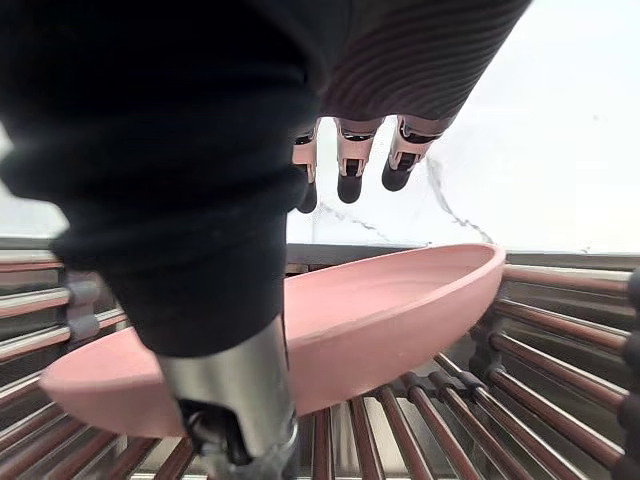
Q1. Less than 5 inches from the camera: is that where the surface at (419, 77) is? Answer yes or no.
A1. Yes.

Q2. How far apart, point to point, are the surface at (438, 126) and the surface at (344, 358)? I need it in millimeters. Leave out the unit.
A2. 94

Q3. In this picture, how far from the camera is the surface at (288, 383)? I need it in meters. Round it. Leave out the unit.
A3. 0.07

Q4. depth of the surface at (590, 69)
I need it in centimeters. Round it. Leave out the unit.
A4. 44

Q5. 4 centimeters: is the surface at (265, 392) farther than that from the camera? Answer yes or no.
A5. Yes.

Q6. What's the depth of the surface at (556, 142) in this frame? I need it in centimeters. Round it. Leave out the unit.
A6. 43

